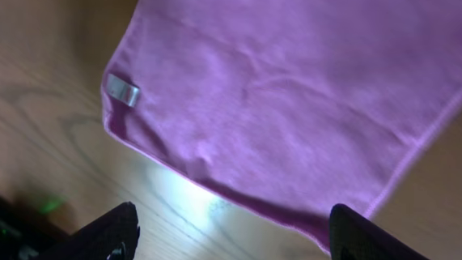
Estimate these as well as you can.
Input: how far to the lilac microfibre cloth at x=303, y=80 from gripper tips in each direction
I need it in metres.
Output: right 0.065, then up 0.011, then forward 0.163
